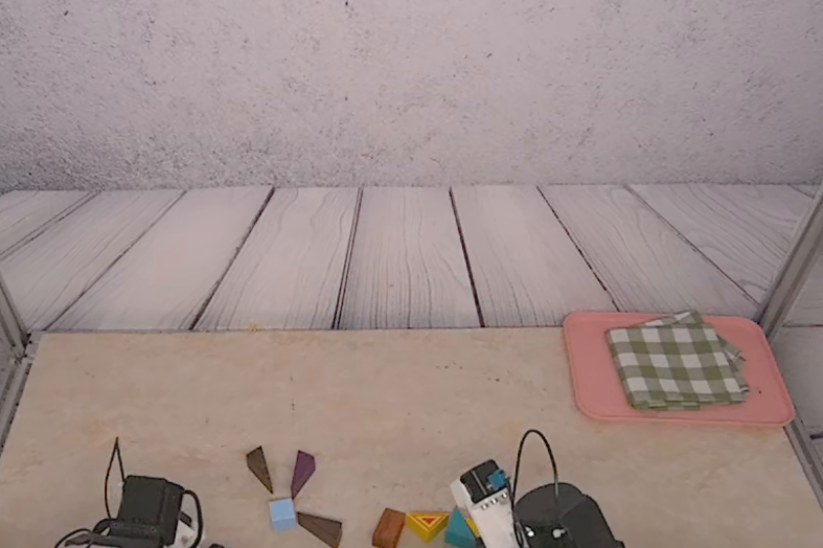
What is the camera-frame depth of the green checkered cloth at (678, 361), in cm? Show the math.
Actual span ~ 19.1 cm
Edge pixels: (617, 370), (740, 352)
Apparent span = sqrt((740 - 617)**2 + (370 - 352)**2) = 124 px
Focal length ~ 790 px
Depth = focal length * actual span / apparent span = 790 * 19.1 / 124 = 121.7 cm
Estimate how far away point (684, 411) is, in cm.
112.8
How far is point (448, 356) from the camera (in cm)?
121.5
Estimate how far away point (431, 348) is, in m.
1.225
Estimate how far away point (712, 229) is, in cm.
113.1
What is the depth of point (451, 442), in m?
1.101
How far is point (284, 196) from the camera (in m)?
1.092
